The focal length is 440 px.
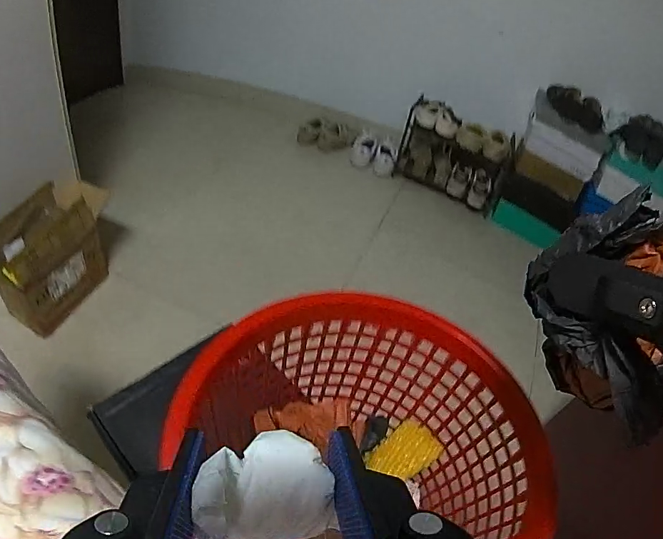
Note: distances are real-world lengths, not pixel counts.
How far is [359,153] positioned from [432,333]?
1.476 metres

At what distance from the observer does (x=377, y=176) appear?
1655 mm

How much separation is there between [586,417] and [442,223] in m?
0.902

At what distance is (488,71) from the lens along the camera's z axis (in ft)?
4.924

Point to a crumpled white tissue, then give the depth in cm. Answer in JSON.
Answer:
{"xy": [264, 493], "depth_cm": 9.0}

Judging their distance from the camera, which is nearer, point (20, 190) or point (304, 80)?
point (20, 190)

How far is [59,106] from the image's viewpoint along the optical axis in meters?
0.859

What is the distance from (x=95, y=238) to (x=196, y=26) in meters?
1.363

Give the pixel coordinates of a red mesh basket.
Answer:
(471, 374)

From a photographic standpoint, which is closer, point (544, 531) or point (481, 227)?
point (544, 531)

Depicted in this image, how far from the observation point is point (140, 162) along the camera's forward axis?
1.477 metres

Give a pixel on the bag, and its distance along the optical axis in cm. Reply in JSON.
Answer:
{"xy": [601, 360], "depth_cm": 11.8}

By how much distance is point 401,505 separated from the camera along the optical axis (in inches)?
3.17

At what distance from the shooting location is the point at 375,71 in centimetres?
168.7

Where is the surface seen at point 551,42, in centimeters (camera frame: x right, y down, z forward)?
(83.0, -85.2, 131.8)

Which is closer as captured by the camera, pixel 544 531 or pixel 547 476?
pixel 544 531

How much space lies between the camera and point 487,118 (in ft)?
5.326

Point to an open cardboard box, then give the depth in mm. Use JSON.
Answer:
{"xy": [48, 259], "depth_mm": 835}

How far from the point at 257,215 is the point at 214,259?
0.235 meters

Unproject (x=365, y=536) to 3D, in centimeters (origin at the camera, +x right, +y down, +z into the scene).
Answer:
(0.8, 4.9, 7.1)

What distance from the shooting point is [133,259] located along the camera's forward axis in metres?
1.131
